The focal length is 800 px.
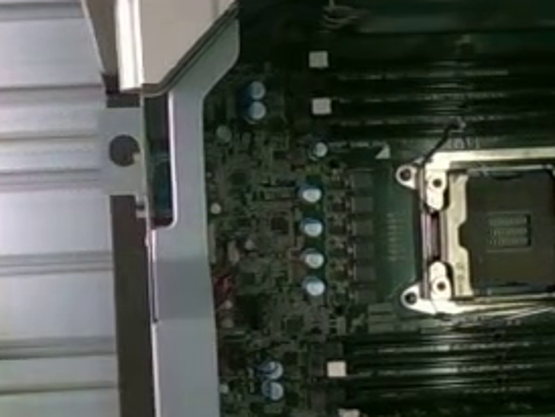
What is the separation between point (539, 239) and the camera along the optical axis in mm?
380

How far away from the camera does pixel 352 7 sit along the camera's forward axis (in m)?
0.322

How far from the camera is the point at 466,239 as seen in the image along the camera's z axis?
375 millimetres

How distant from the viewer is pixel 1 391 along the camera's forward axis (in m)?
0.361

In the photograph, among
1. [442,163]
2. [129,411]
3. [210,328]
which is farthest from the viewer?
[442,163]

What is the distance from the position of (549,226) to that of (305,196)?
114 mm

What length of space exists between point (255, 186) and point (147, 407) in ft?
0.363

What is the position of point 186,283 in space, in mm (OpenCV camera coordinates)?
(-25, 21, 217)

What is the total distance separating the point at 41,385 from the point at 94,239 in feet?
0.242

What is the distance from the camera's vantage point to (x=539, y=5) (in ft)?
1.134

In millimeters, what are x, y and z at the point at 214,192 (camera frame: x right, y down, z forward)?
(-29, -7, 360)

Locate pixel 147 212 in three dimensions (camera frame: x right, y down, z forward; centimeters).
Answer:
(-3.7, 0.1, 22.5)

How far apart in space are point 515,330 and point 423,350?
0.043m

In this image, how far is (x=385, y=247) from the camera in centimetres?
37.1

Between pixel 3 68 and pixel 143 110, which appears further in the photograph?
pixel 3 68

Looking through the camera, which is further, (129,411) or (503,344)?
(503,344)

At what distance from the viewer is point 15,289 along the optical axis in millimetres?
363

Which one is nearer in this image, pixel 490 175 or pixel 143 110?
pixel 143 110

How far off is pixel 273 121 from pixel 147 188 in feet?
0.491

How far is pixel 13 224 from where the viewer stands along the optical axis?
14.34 inches

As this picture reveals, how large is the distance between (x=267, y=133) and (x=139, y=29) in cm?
15.5

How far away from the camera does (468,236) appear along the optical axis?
0.375 m

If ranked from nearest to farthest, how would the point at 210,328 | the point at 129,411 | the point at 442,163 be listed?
the point at 210,328, the point at 129,411, the point at 442,163
